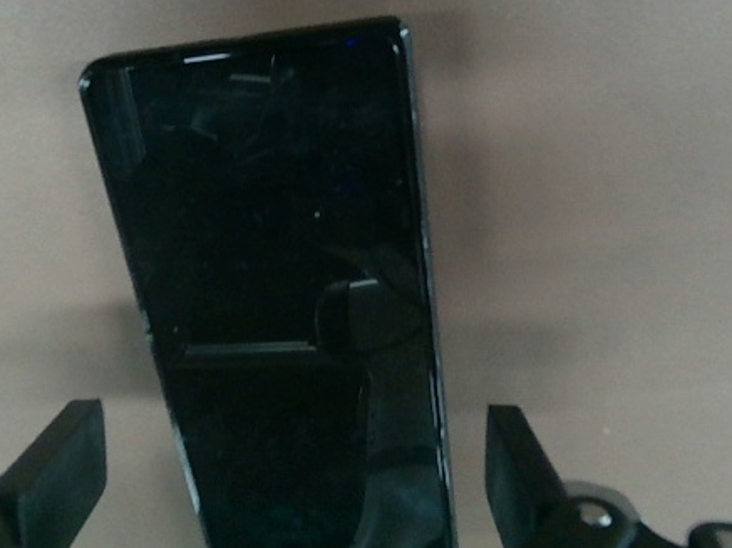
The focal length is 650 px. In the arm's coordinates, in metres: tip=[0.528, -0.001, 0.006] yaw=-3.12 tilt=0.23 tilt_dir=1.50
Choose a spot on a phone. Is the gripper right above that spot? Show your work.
Phone: at (260, 160)
Where the gripper would land: (301, 419)
Error right in the picture ≈ -0.005 m
Error up in the picture ≈ 0.071 m
Picture right, in the arm's axes = (cos(yaw), sin(yaw)) = (cos(-3.12), sin(-3.12)) = (-1.000, -0.022)
Picture up, in the arm's axes = (-sin(yaw), cos(yaw)) = (0.022, -1.000)
Move = error right · picture right + error up · picture up = -0.005 · (-1.000, -0.022) + 0.071 · (0.022, -1.000) = (0.007, -0.071) m
Goal = tip + move = (0.528, -0.001) + (0.007, -0.071) = (0.535, -0.072) m
Distance to move = √(0.007² + (-0.071)²) = 0.071 m
Lined up (within 0.02 m)? 0.071 ≥ 0.02, so no
